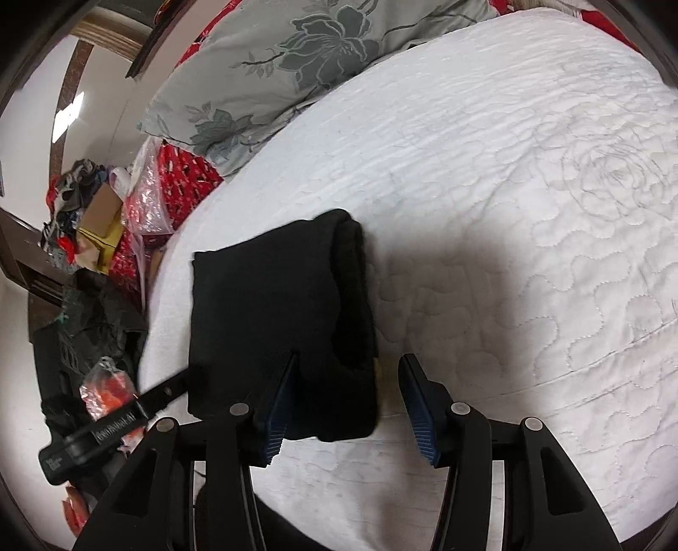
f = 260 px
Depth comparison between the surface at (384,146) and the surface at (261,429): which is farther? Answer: the surface at (384,146)
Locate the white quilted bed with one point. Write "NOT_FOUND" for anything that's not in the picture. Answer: (509,178)
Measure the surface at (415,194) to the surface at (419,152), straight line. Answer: 4.2 cm
